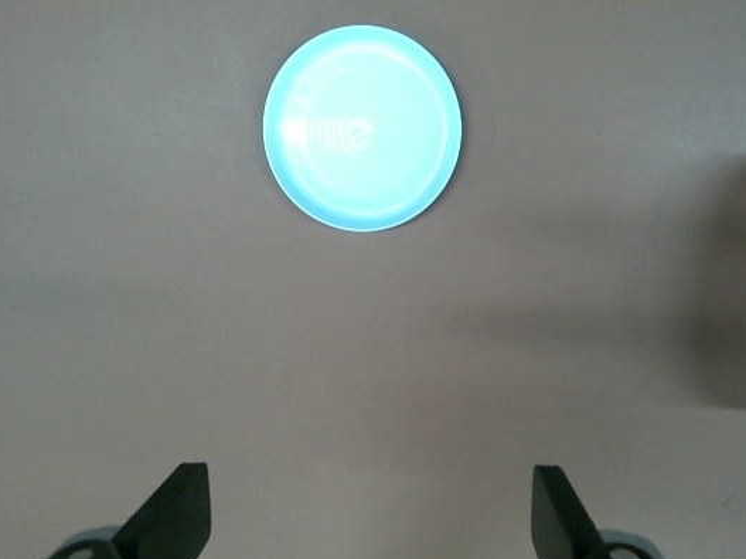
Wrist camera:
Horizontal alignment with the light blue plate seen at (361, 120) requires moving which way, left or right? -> left
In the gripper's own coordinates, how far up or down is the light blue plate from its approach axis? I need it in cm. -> up 19.0 cm
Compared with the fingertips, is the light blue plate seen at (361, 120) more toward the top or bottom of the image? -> top
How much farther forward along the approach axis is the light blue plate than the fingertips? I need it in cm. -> approximately 37.3 cm
